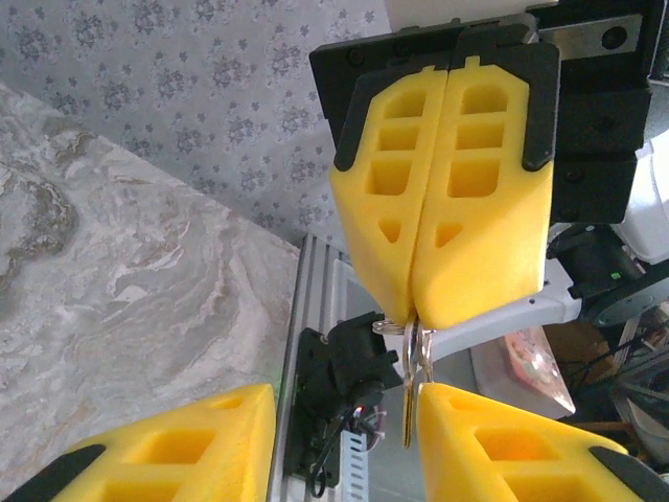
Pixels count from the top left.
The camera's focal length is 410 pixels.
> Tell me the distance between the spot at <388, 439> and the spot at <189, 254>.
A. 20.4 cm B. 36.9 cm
B
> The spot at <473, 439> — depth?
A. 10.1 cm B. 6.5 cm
B
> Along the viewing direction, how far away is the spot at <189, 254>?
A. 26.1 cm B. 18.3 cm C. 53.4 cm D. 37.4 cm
C
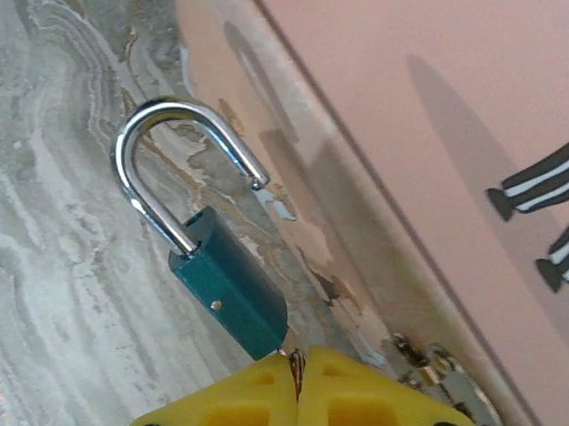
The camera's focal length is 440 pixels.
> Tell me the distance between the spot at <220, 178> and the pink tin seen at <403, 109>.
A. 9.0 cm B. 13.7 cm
A
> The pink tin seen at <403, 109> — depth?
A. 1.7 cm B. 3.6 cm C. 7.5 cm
C
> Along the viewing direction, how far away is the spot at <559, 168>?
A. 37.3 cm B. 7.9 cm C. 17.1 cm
B
